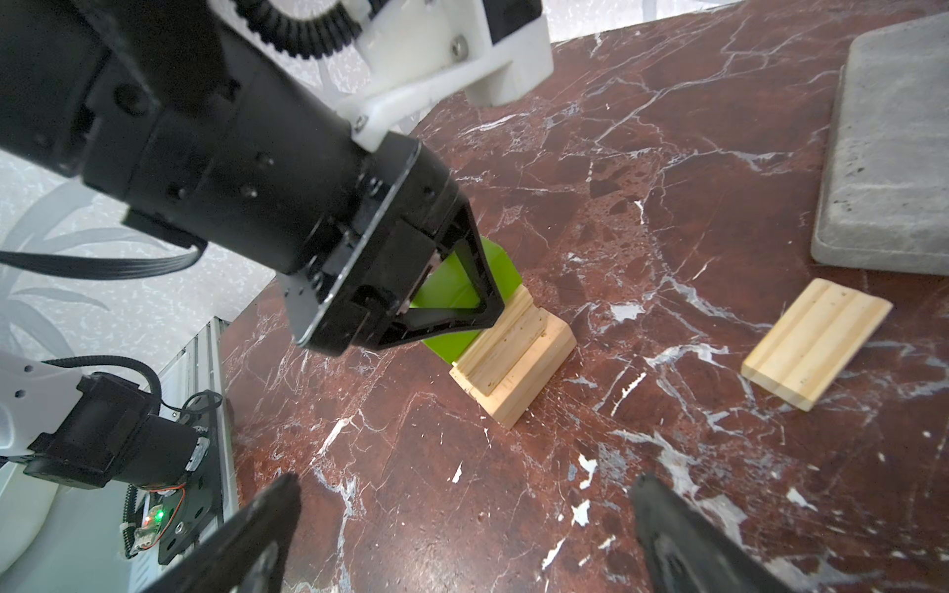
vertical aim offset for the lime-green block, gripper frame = up 0.5 in
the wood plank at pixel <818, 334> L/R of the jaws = right
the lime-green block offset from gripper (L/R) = left 0.2 in
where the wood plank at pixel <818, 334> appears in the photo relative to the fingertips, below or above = above
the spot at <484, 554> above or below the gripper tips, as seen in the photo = below
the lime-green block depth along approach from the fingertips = 3.6 in
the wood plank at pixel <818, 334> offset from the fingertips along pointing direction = 3.0 in
